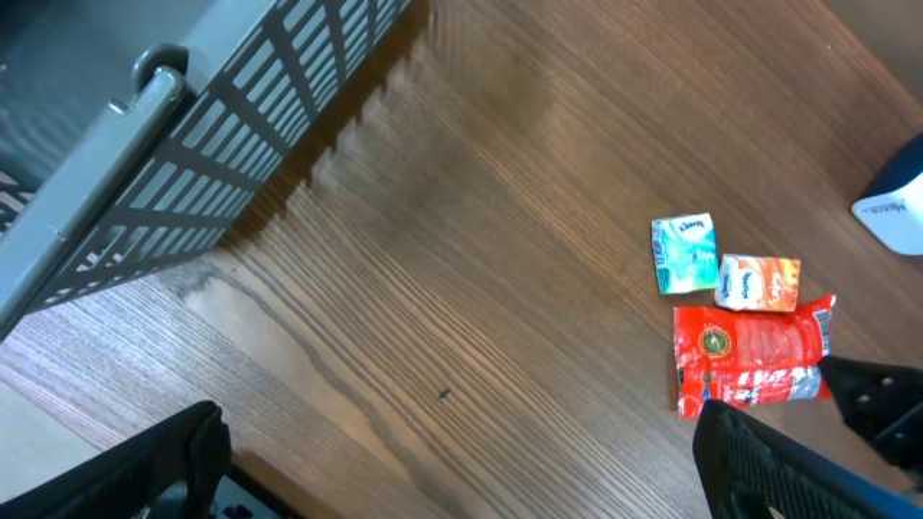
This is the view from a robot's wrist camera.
Does a rightward nudge carry the teal pack away from the centre or toward the centre of the image?
Answer:
away from the centre
When listing objects in order starting from the image's right edge, does the teal pack come before or after the gripper?
Answer:
before
With sorted(objs, key=lambda o: -o.x), would the red bag at x=747, y=353 appear after or before a detection at the image's centre column?
Answer:
before
